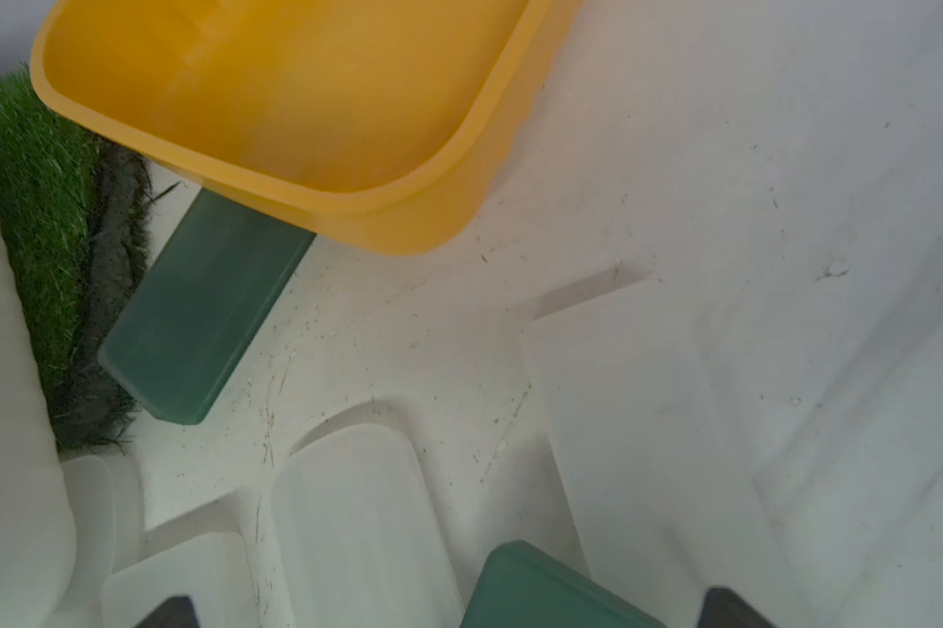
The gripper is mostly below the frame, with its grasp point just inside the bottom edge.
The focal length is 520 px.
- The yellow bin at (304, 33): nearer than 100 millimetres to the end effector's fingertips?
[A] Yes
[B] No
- B
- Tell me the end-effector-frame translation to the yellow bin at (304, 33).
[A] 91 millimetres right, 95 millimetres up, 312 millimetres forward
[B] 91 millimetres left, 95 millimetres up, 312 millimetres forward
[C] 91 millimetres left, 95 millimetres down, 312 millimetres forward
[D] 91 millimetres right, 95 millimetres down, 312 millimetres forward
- B
